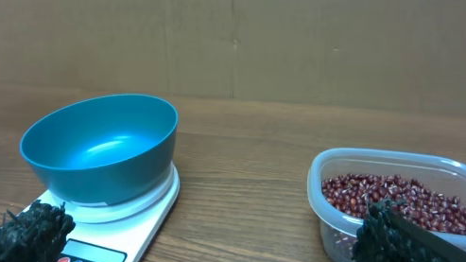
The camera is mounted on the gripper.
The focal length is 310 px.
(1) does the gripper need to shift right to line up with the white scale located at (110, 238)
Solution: No
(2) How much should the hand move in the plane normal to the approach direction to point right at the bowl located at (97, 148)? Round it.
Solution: Left by 16 cm / down by 15 cm
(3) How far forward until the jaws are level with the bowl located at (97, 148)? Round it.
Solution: 28 cm
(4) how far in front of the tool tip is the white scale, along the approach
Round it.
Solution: 15 cm
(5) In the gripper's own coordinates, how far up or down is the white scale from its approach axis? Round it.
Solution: Down by 17 cm
